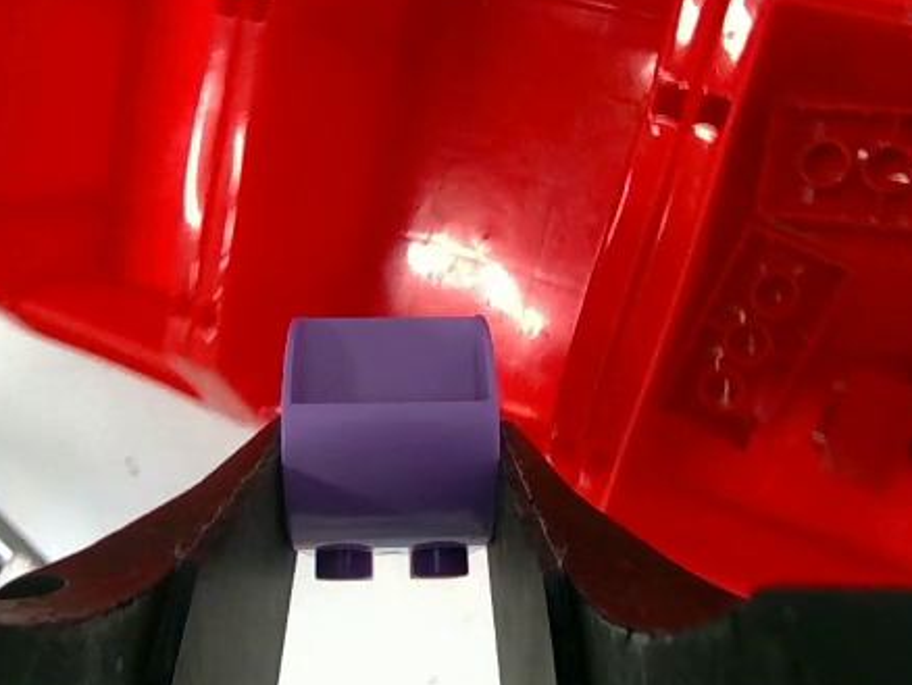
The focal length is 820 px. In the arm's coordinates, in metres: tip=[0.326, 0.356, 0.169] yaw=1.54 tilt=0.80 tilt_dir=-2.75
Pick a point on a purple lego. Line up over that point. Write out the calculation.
Purple lego: pixel (392, 402)
Spot straight below the gripper: (395, 436)
Error right in the picture ≈ 0.010 m
Error up in the picture ≈ 0.012 m
Picture right, in the arm's axes = (cos(yaw), sin(yaw)) = (cos(1.54), sin(1.54)) = (0.031, 1.000)
Picture up, in the arm's axes = (-sin(yaw), cos(yaw)) = (-1.000, 0.031)
Move = error right × picture right + error up × picture up = 0.010 × (0.031, 1.000) + 0.012 × (-1.000, 0.031) = (-0.012, 0.010) m
Goal = tip + move = (0.326, 0.356) + (-0.012, 0.010) = (0.314, 0.366) m
Distance to move = √((-0.012)² + 0.010²) = 0.016 m
Lined up to begin with (within 0.02 m)? 0.016 < 0.02, so yes
